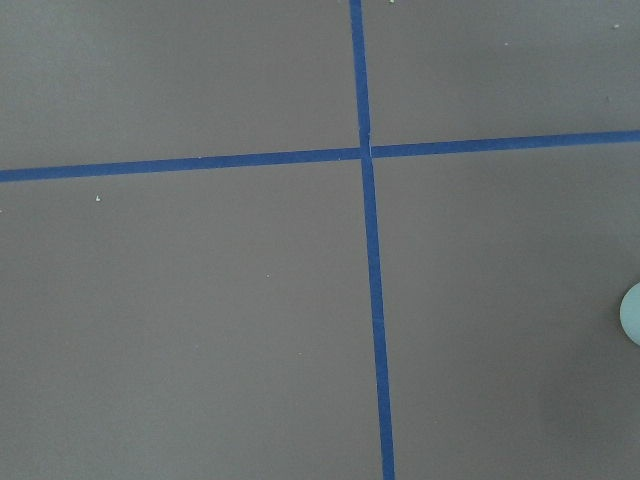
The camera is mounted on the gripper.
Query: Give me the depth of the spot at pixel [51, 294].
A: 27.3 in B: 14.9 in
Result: B: 14.9 in
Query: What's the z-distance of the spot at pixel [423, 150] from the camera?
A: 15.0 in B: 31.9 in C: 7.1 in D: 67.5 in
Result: A: 15.0 in
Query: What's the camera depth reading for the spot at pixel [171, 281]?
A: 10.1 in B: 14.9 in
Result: B: 14.9 in
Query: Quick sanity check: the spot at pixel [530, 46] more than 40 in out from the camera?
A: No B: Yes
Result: A: No
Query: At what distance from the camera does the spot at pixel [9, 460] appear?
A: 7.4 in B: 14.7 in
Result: B: 14.7 in
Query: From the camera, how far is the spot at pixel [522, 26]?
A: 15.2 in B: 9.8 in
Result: A: 15.2 in
